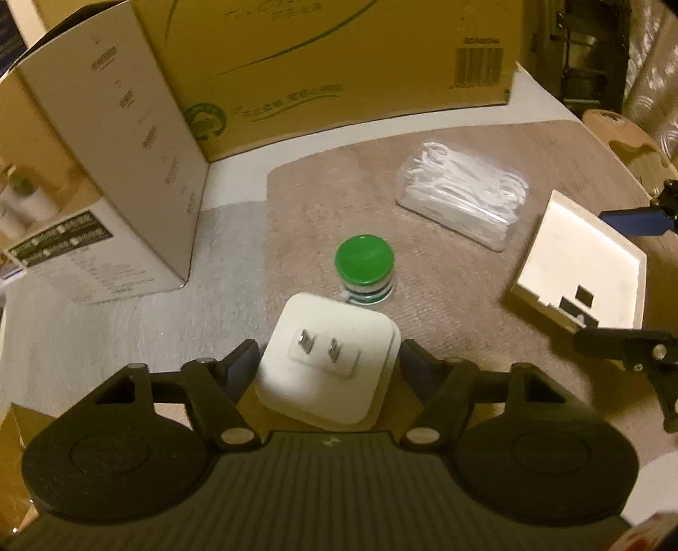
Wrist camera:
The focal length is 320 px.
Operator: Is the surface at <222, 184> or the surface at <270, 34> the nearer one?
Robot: the surface at <270, 34>
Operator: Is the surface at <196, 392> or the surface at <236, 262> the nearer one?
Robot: the surface at <196, 392>
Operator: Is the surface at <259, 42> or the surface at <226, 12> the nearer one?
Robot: the surface at <226, 12>
